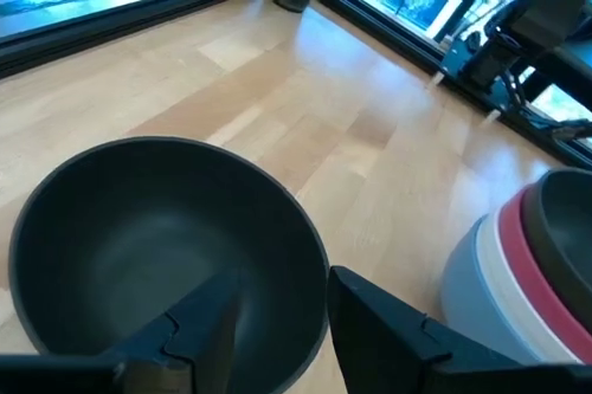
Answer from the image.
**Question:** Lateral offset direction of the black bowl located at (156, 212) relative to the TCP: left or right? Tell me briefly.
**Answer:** Left, judging by the image.

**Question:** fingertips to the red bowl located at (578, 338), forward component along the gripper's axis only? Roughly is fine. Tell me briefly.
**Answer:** 0.08 m or so.

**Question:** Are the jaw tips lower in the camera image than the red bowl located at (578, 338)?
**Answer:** No.

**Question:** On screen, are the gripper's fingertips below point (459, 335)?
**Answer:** No.

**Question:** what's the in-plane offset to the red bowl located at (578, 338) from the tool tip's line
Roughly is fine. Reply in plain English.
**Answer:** 0.18 m to the right and 0.08 m down in the tool frame.

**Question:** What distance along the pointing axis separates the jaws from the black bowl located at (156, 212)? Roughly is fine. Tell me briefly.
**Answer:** 0.13 m or so.

